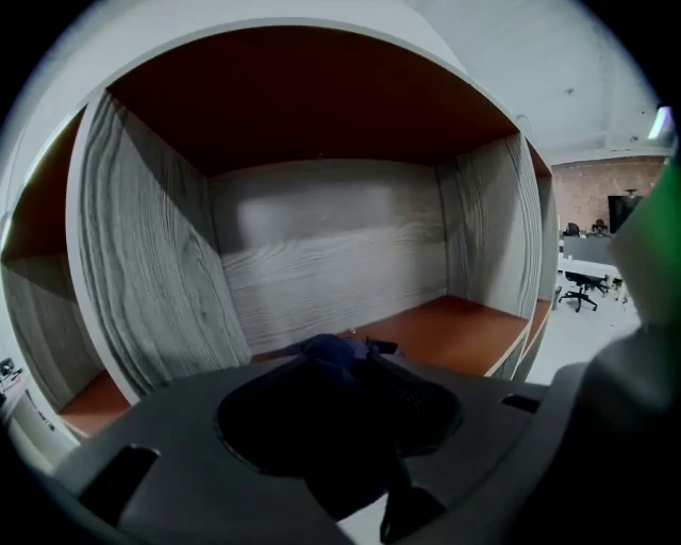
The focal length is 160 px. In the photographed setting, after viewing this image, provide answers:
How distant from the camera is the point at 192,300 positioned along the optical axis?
8.5cm

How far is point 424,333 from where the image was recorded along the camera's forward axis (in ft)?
0.519

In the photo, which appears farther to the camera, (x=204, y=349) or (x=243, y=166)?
(x=243, y=166)

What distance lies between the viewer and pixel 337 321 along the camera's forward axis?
0.617 ft

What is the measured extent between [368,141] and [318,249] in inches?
4.83

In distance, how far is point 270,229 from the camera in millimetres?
154

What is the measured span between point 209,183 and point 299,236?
0.114 meters

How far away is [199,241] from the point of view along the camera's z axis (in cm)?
10.6

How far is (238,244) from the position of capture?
0.477ft

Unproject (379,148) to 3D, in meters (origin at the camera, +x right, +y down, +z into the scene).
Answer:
(0.041, -0.134, 0.145)

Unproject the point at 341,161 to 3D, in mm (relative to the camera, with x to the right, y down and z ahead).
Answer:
(0, -128, 163)

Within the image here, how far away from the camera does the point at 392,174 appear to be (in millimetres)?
185

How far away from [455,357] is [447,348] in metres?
0.014

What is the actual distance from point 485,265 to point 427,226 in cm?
9.7

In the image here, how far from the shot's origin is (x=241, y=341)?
5.70 inches

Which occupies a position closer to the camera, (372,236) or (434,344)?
(434,344)

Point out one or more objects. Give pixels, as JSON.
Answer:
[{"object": "dark blue cloth", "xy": [331, 350]}]

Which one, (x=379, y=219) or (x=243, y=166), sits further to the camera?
(x=379, y=219)
